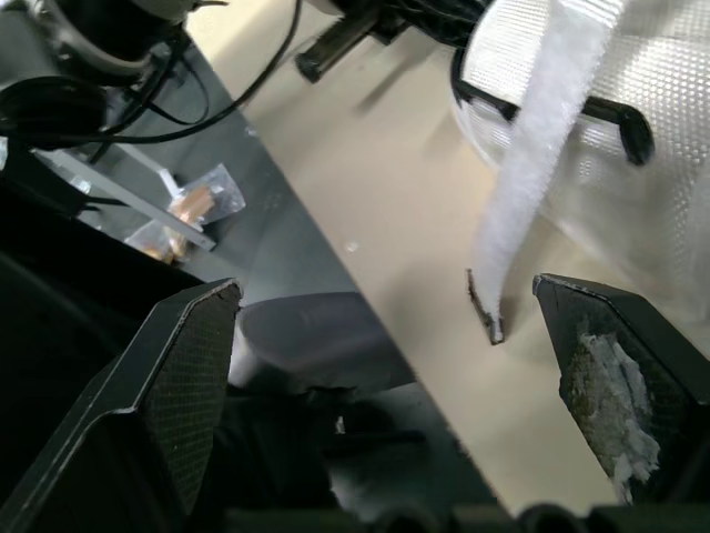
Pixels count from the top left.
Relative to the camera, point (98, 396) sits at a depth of 6.1 centimetres.
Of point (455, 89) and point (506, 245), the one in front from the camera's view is point (506, 245).
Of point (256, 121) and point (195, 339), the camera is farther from point (256, 121).
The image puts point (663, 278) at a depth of 10.7 centimetres.
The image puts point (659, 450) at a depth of 6.2 centimetres.
